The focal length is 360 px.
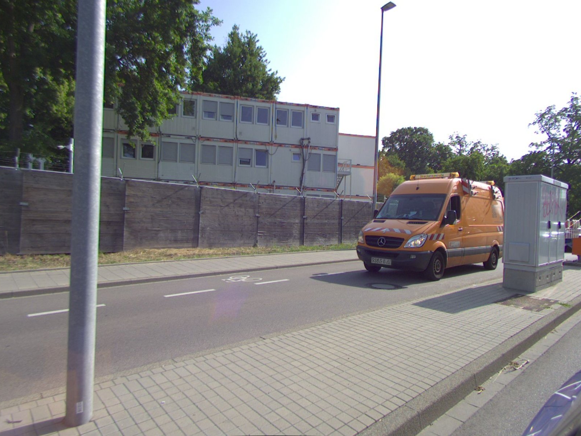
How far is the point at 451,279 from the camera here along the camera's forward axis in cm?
861

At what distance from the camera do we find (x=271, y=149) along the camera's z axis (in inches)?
961

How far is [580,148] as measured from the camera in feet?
187

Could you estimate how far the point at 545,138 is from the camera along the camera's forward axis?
63699mm

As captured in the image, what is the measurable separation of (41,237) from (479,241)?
11.7m

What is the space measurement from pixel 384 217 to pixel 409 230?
47.5 inches

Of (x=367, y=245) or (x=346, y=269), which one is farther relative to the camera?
(x=346, y=269)

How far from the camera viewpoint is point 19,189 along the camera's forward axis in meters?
8.61

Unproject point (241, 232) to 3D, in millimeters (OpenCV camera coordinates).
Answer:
(-1813, 505, 13207)

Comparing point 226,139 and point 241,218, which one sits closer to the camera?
point 241,218

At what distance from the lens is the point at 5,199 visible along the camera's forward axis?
8.45 m

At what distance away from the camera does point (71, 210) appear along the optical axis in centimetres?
939

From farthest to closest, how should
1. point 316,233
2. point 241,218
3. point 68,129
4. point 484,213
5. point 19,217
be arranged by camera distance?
point 68,129 → point 316,233 → point 241,218 → point 484,213 → point 19,217

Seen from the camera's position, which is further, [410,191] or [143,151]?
[143,151]

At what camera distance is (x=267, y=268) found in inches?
386

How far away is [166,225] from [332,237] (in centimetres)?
797

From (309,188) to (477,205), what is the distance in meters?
15.6

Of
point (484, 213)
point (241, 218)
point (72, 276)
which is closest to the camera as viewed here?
point (72, 276)

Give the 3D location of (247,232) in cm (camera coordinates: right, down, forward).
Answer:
(-161, 52, 1341)

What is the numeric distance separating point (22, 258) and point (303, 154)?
18769mm

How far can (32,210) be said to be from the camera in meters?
8.81

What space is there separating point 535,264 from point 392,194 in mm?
4151

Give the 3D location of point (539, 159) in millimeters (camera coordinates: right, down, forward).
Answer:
(35799, -8122, 53358)
